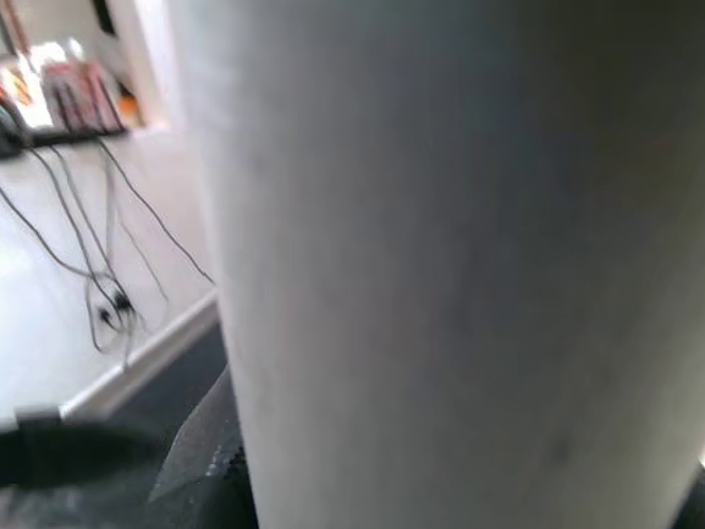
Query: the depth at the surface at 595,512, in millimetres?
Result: 57 millimetres.
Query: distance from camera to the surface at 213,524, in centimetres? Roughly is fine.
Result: 6 centimetres.
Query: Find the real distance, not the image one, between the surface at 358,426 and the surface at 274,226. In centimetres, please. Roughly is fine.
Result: 2 centimetres.
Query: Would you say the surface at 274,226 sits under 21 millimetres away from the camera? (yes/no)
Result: No.
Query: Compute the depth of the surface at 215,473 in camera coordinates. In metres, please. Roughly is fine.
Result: 0.06 metres.
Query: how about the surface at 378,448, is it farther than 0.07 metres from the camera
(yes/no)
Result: No.
